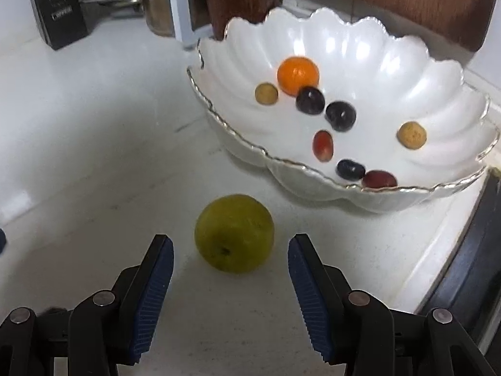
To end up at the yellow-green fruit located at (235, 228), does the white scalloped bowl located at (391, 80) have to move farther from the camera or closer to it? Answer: closer
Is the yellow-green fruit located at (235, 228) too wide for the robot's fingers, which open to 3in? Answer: No.
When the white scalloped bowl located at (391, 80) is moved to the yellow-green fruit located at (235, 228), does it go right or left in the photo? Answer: left
